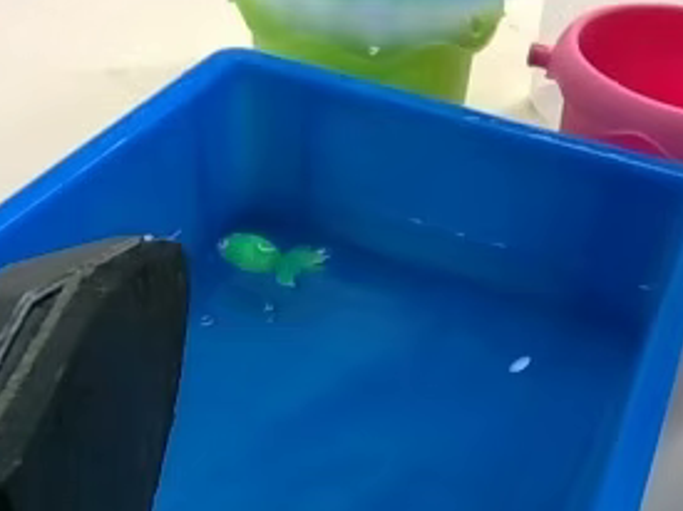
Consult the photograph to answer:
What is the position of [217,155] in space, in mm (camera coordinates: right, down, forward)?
(-43, -35, 357)

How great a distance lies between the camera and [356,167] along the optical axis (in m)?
0.349

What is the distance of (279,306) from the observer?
34.5cm

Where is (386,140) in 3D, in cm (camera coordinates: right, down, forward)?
(1.6, -3.9, 33.9)

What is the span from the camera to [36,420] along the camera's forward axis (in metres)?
0.063

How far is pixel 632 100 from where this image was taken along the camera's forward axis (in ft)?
1.052

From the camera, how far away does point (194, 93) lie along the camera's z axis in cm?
33.9

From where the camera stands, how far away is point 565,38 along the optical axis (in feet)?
1.184

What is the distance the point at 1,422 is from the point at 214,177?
11.83 inches

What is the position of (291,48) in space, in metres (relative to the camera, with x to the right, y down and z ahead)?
(-0.017, -0.075, 0.366)

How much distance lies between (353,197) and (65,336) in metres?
0.288

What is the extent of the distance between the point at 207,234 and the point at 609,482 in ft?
0.672

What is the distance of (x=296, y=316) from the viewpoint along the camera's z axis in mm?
341

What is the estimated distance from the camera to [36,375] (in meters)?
0.066

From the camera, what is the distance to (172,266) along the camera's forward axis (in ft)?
0.312
